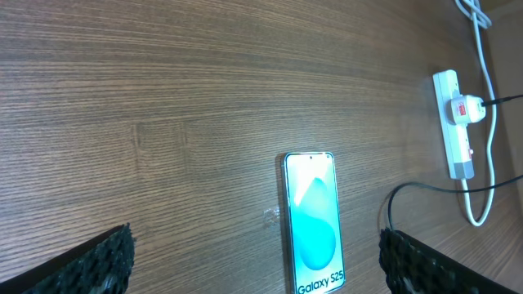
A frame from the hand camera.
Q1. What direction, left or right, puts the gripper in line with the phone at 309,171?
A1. right

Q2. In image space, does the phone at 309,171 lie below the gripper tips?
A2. no

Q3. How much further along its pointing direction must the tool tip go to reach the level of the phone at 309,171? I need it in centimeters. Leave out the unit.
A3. 16.7

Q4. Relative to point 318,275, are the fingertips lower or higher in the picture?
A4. higher

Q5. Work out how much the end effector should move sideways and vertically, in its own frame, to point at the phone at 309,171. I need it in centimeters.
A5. right 4.9; down 7.1

